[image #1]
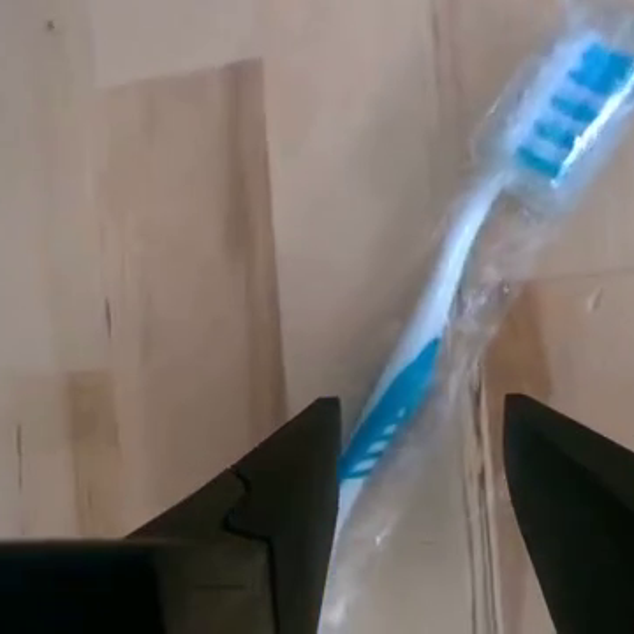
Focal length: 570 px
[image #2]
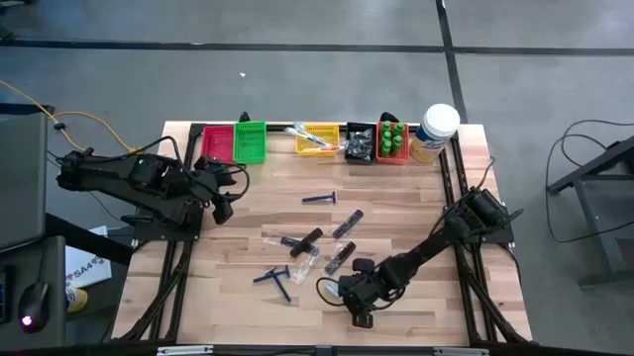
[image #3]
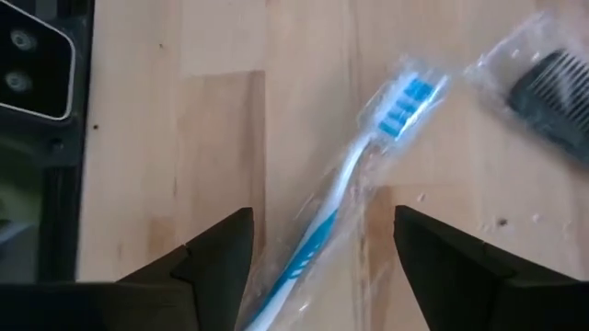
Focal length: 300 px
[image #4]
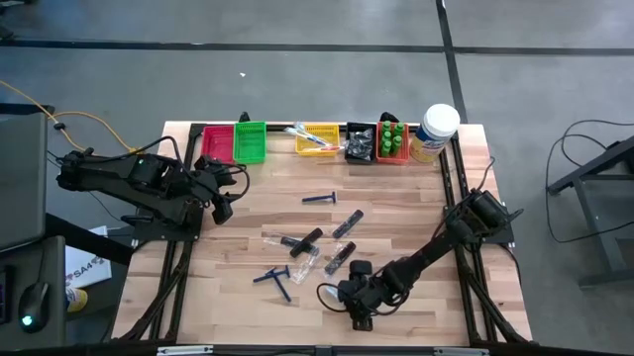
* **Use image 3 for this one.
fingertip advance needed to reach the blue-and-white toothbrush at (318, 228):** 1.5 centimeters
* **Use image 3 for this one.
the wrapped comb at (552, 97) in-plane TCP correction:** 9.2 centimeters right; 4.0 centimeters up
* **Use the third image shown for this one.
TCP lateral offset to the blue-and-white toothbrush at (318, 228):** 0.2 centimeters left
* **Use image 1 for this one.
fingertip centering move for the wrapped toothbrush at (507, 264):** 1.8 centimeters right; 2.4 centimeters up
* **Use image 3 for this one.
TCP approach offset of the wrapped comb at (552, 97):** 2.6 centimeters
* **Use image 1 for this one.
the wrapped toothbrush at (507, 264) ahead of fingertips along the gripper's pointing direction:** 2.1 centimeters
